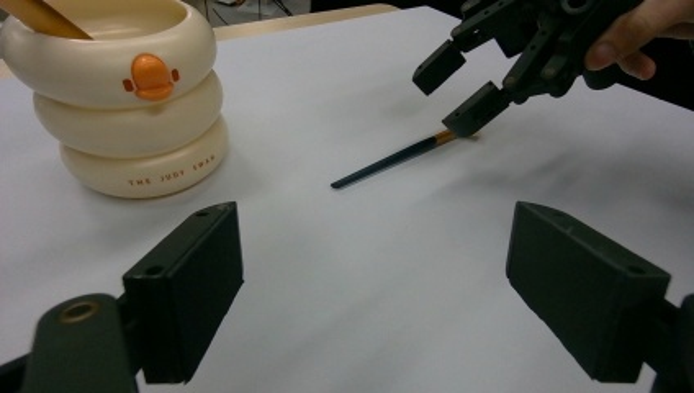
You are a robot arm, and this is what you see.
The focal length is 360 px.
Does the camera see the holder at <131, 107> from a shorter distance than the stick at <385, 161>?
yes
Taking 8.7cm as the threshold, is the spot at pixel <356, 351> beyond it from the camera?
yes
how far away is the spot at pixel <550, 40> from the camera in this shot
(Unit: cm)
21.0cm
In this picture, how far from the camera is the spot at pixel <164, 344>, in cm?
6.8cm
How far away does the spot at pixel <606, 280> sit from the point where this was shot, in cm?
6.8cm
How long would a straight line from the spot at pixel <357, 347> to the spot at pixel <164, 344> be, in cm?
12.4cm
